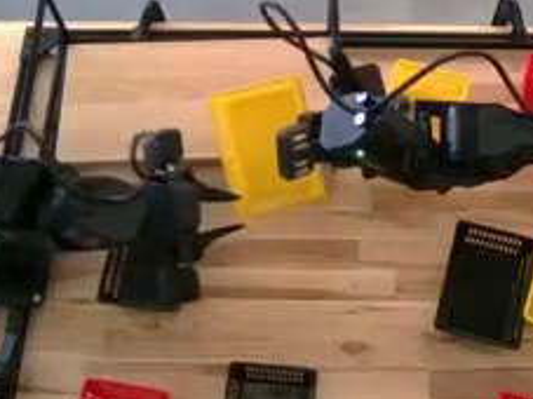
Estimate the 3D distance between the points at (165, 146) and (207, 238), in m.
0.110
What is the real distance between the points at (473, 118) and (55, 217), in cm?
40.7
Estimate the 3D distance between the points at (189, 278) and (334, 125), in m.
0.227
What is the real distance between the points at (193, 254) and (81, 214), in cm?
16.3
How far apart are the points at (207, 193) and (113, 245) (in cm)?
12.0
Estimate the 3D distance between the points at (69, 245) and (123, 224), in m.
0.089
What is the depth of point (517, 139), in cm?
69.6
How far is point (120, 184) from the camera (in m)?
0.691
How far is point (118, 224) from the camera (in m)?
0.681
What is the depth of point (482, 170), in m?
0.706
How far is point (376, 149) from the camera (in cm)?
70.0
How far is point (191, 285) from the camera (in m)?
0.780
